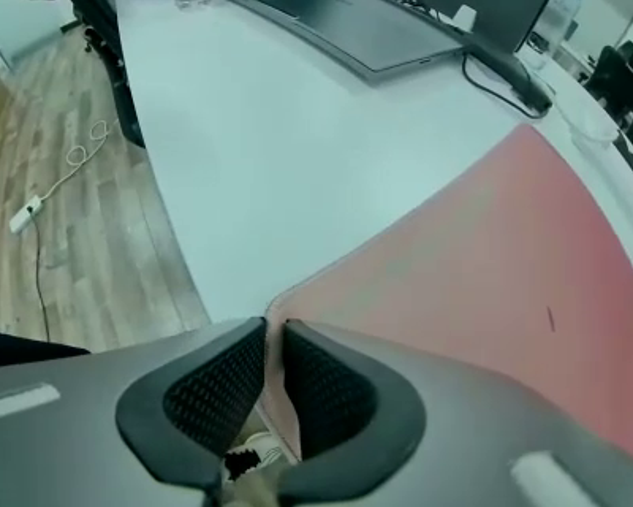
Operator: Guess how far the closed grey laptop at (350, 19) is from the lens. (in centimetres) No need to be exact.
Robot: 21 centimeters or so.
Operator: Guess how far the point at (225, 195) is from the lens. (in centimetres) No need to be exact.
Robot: 14 centimeters or so.
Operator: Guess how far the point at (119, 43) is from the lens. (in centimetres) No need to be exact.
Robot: 24 centimeters or so.
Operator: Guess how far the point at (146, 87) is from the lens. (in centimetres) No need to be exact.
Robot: 15 centimeters or so.
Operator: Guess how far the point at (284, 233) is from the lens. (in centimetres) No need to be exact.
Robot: 14 centimeters or so.
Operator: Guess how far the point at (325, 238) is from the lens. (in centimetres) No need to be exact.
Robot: 14 centimeters or so.
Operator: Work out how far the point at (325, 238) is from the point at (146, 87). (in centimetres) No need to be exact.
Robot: I get 22 centimeters.
